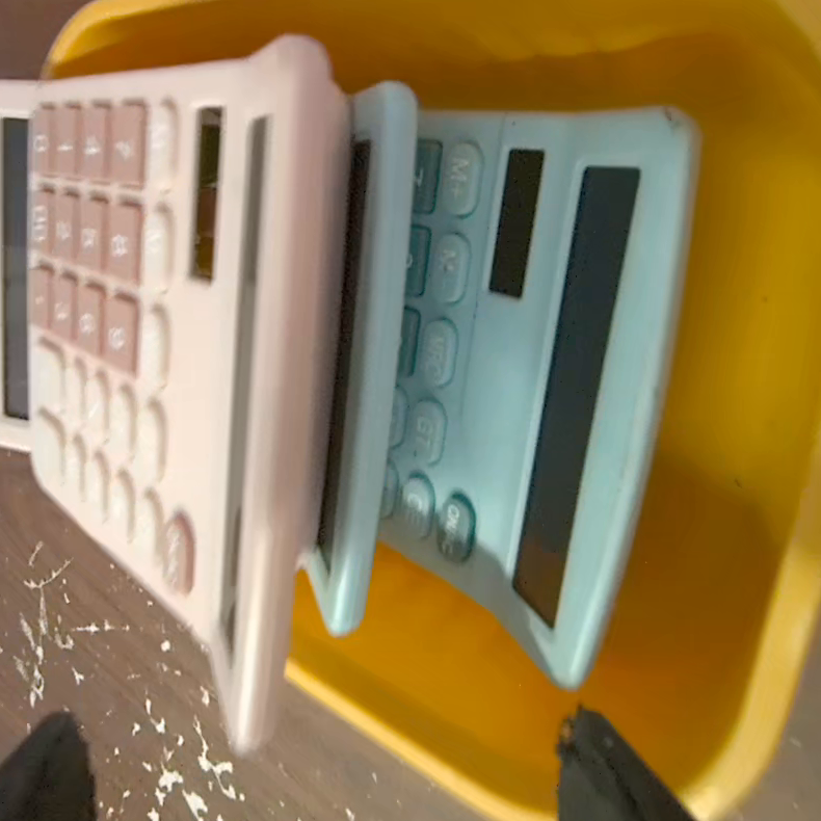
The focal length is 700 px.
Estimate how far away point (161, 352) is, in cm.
15.4
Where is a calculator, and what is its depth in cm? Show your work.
Pixel: (549, 224)
Opposite edges: (492, 611), (562, 113)
Size in pixels = sqrt((562 - 492)**2 + (611 - 113)**2) = 503 px
Actual size ~ 11.0 cm
Depth = focal length * actual size / size in pixels = 700 * 11.0 / 503 = 15.3 cm
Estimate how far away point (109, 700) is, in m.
0.382
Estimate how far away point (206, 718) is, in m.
0.323
